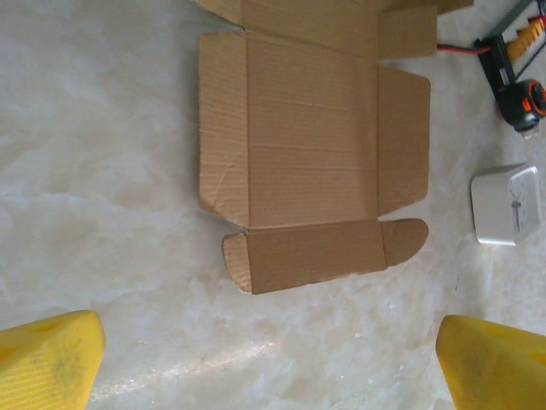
Any idea how far the cardboard box blank at 311,145 is from the tape measure at 530,93?
A: 4.7 centimetres
B: 31.1 centimetres
C: 16.5 centimetres
D: 8.8 centimetres
B

I'm trying to tell which is farther from the camera, the tape measure at 530,93 or the cardboard box blank at 311,145.
A: the tape measure
B: the cardboard box blank
A

Which is the more faraway one, the spot at 304,229 or the spot at 398,332?
A: the spot at 398,332
B: the spot at 304,229
A

Estimate, in the real 3D scene, the distance from the spot at 28,63 to the spot at 488,307.
A: 54.4 centimetres
B: 83.5 centimetres
A

